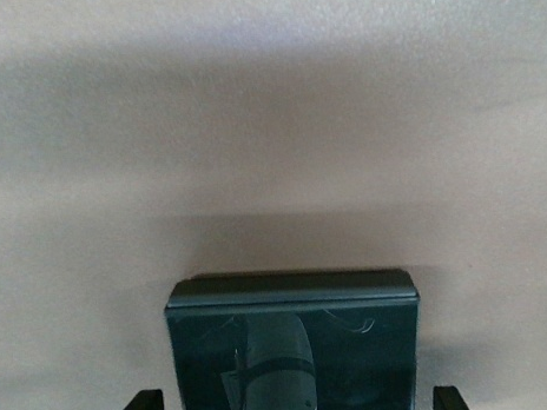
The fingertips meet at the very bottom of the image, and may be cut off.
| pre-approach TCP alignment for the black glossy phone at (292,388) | Left 0.0 in / up 0.6 in |
